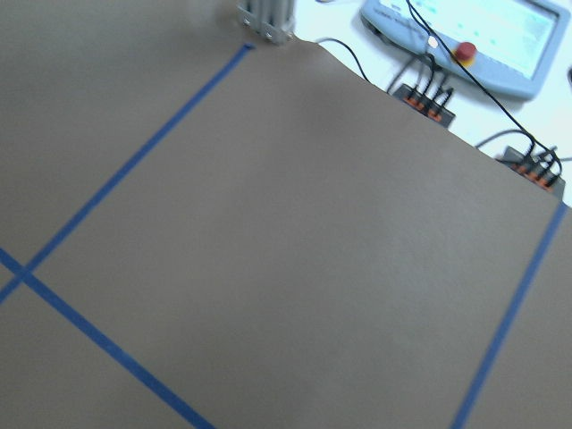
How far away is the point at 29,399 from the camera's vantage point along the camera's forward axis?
1.126ft

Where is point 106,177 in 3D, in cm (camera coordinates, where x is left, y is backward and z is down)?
(18.6, -42.7, -3.7)

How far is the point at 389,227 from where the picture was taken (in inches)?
16.94

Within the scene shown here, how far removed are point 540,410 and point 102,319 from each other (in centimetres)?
40.5

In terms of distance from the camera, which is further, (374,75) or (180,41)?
(374,75)

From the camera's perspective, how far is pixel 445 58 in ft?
2.023

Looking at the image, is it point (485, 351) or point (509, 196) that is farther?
point (509, 196)

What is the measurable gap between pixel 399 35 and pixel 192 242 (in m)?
0.461

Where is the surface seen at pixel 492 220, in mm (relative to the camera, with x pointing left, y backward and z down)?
(-220, -442, 8)

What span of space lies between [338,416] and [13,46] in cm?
53.6

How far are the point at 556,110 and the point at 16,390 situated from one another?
2.528ft

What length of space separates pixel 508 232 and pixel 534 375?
14.2 cm

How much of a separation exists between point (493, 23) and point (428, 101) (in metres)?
0.218

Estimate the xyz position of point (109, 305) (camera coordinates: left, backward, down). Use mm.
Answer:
(163, -378, 84)

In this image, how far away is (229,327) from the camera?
379 millimetres

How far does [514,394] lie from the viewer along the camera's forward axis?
376 millimetres

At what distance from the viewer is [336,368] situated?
0.372 metres

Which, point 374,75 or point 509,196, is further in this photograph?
point 374,75

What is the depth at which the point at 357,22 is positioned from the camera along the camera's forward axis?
26.42 inches

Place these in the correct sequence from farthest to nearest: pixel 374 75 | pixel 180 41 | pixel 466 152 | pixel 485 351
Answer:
1. pixel 374 75
2. pixel 180 41
3. pixel 466 152
4. pixel 485 351

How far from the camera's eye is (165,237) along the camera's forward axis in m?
0.408

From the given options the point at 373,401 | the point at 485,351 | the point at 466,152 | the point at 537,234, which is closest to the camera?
the point at 373,401

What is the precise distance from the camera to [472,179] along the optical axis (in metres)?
0.460
